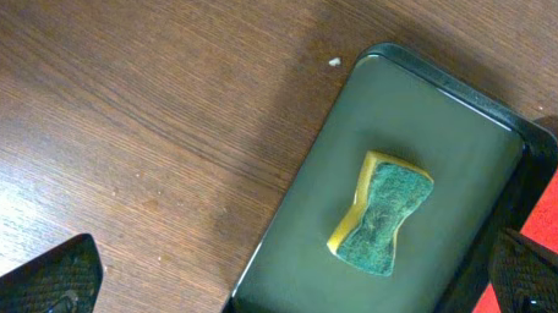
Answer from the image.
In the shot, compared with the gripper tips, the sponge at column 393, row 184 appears higher.
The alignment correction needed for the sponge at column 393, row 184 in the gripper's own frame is 8 centimetres to the right and 12 centimetres down.
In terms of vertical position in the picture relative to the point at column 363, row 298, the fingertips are further up.
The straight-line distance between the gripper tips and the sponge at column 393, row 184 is 24 centimetres.
